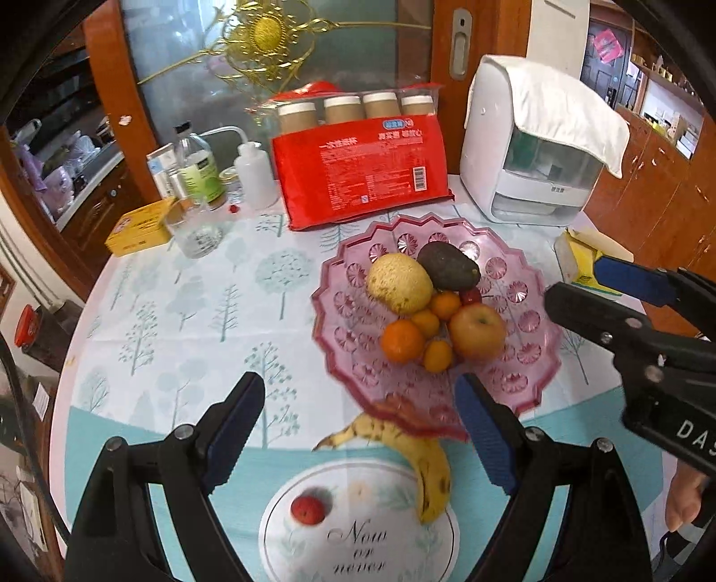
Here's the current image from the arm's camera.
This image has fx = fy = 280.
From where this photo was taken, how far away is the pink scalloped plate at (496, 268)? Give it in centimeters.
32.6
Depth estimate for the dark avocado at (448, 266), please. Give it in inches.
11.7
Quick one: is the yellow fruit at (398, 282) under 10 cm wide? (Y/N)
Y.
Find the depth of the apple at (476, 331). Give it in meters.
0.258
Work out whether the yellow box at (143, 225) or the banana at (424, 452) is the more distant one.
yellow box
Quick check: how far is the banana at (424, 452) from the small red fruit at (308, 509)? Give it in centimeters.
12.1
